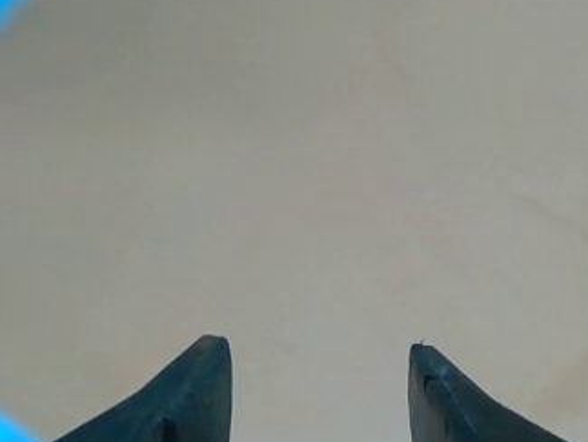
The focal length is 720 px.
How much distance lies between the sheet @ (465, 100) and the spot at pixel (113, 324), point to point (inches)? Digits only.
7.1
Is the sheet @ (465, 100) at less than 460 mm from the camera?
Yes
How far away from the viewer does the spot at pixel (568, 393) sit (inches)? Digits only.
12.6
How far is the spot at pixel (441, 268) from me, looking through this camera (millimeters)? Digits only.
311
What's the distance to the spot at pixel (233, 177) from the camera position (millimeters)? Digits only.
295
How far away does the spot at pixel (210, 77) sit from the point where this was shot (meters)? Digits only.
0.297
